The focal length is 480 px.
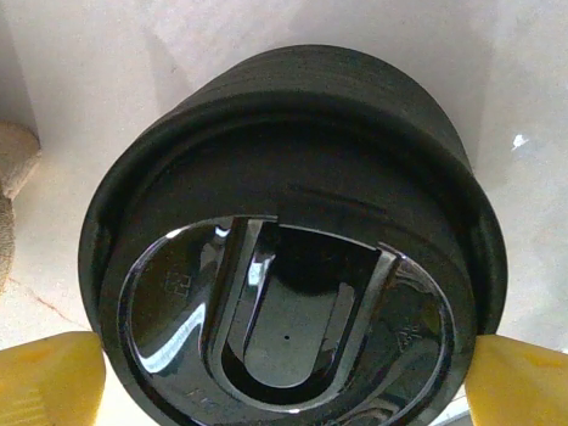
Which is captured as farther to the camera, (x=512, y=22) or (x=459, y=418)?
(x=459, y=418)

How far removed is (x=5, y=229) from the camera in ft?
0.384

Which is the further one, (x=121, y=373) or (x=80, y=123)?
(x=80, y=123)

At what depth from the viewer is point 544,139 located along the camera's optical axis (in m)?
0.118

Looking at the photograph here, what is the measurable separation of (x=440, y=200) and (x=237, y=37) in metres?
0.070

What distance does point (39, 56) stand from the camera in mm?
139

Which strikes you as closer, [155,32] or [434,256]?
[434,256]

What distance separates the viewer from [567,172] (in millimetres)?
121

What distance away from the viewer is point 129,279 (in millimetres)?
86

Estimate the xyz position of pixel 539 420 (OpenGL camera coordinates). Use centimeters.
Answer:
(3.7, -3.0, -7.2)

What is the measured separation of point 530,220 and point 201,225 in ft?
0.314

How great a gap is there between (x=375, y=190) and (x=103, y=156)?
0.340 ft

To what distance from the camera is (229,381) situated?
9.6cm

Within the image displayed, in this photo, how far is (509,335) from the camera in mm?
148

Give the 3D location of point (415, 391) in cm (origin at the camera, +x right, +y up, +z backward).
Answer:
(2.5, -3.4, -9.3)

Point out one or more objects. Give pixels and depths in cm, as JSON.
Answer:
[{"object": "glossy black lid", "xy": [281, 296], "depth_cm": 8.3}]

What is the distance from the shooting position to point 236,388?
96mm

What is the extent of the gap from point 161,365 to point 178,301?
19 millimetres
